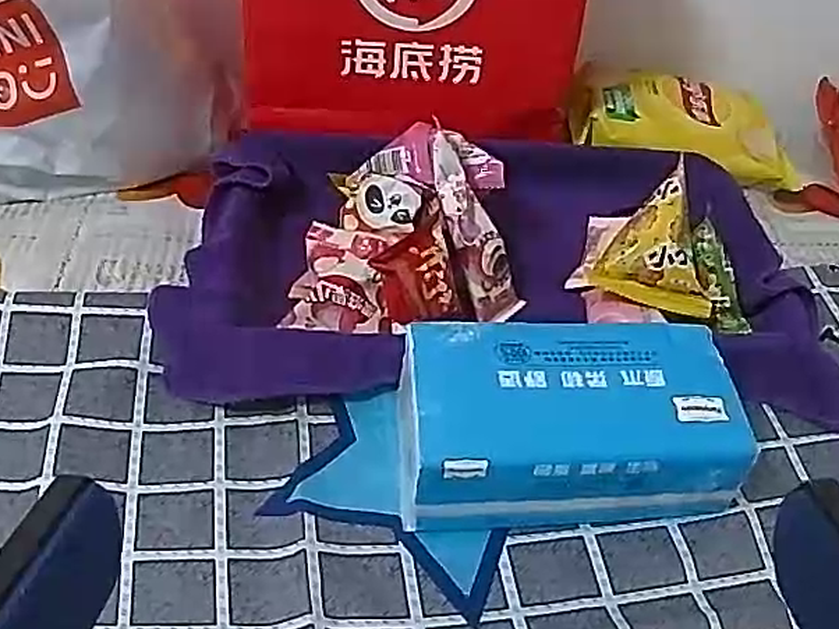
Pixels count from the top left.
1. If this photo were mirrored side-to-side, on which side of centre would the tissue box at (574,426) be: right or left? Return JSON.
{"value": "left"}
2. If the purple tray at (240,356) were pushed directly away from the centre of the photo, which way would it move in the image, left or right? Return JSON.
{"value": "left"}
